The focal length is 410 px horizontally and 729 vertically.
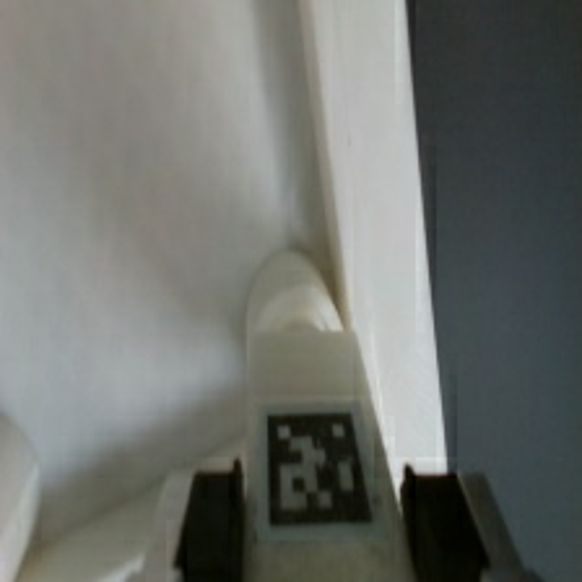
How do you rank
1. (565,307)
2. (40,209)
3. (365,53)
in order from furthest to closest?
(565,307) > (40,209) > (365,53)

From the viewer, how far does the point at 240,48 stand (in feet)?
0.454

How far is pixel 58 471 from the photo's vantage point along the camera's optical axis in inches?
6.03

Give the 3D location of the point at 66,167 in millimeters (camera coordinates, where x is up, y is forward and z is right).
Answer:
(22, 138, -77)

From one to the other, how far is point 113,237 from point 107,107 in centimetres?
2.5

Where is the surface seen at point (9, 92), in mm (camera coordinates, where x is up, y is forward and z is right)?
(35, 132, -92)

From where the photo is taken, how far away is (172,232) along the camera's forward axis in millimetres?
145

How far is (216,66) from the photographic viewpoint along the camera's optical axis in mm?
139

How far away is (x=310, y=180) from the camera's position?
0.148 metres

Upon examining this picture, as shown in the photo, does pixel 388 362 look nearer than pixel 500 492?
Yes

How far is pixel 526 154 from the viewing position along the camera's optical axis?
16.2cm

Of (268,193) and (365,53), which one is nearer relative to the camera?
(365,53)

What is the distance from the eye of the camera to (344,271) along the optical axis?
129 millimetres

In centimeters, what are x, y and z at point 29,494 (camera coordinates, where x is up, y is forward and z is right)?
(-4.2, 14.5, -9.4)

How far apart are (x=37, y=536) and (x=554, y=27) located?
0.224 metres

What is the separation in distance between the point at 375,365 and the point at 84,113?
107 millimetres

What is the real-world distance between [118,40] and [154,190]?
29mm

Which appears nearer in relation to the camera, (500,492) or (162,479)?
(162,479)

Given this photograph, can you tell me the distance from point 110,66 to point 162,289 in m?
0.045

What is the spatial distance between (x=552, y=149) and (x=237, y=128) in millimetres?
123

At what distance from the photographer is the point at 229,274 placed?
150 millimetres

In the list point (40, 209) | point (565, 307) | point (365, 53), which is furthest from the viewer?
point (565, 307)

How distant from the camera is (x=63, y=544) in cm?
15.3
